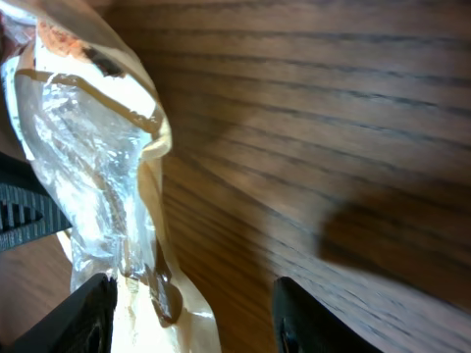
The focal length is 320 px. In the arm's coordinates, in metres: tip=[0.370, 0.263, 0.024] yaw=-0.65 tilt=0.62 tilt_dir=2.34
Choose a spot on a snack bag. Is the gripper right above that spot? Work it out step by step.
Snack bag: at (88, 117)
Spot straight below the gripper: (249, 244)
Error right in the picture ≈ -0.059 m
Error up in the picture ≈ 0.044 m
Picture right, in the arm's axes = (cos(yaw), sin(yaw)) = (cos(-0.65), sin(-0.65)) = (0.796, -0.605)
Picture up, in the arm's axes = (-sin(yaw), cos(yaw)) = (0.605, 0.796)
Move = error right × picture right + error up × picture up = -0.059 × (0.796, -0.605) + 0.044 × (0.605, 0.796) = (-0.020, 0.071) m
Target = tip + move = (0.370, 0.263) + (-0.020, 0.071) = (0.350, 0.334) m
Length of the move = √((-0.020)² + 0.071²) = 0.074 m
Lined up (within 0.02 m)? 0.074 ≥ 0.02, so no
